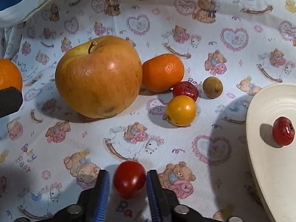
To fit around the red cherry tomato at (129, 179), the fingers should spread 26 mm.
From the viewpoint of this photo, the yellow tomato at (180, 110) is 150 mm away.
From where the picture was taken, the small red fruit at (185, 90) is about 167 mm away.
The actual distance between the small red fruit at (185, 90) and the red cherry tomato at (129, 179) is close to 103 mm.
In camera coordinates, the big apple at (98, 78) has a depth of 135 mm.
